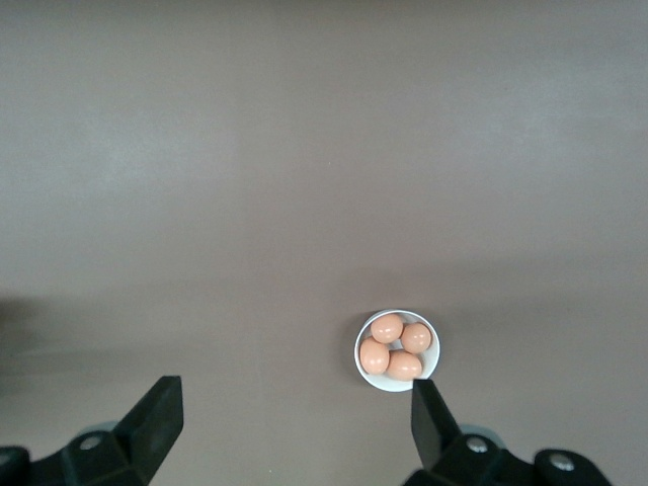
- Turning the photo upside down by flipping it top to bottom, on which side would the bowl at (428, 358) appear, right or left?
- Right
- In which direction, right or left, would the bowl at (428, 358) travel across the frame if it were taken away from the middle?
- Right
